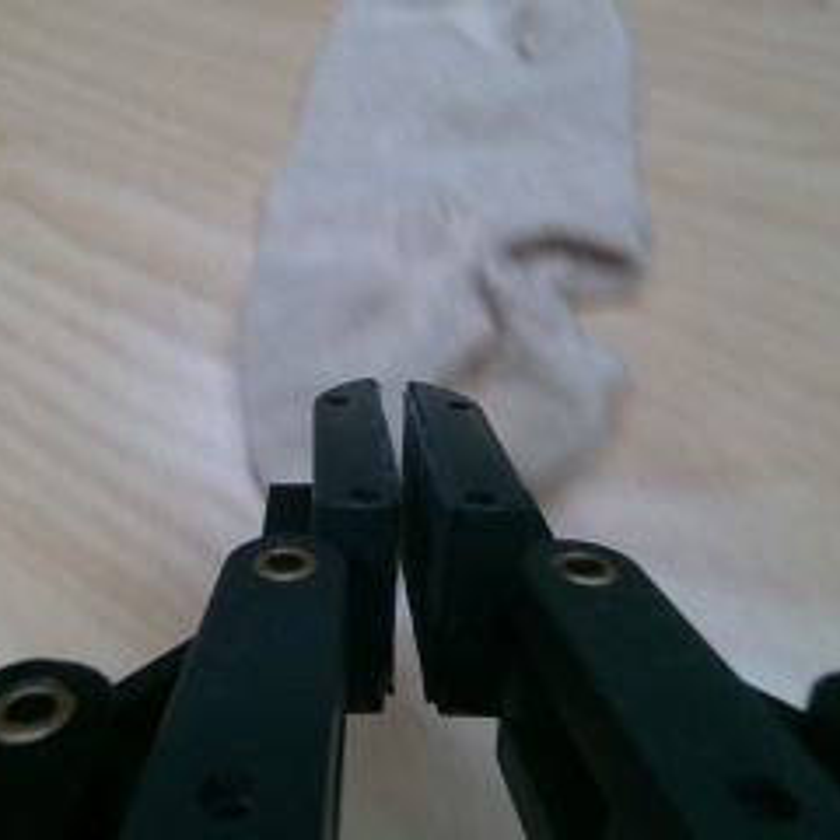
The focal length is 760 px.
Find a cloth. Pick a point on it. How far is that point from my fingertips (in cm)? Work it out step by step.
Where the fingertips would meet: at (387, 464), depth ~ 11.2 cm
Cloth: at (456, 218), depth ~ 16.9 cm
Ahead = object depth - fingertip depth = 16.9 - 11.2 = 5.7 cm
Right of the fingertips ~ 2.0 cm
Down from the fingertips ~ -5.1 cm
Total distance = sqrt(ahead**2 + right**2 + down**2) = sqrt(5.7**2 + 2.0**2 + (-5.1)**2) = 7.9 cm
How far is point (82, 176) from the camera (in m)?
0.184
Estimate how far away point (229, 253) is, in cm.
16.9
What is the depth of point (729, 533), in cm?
13.1
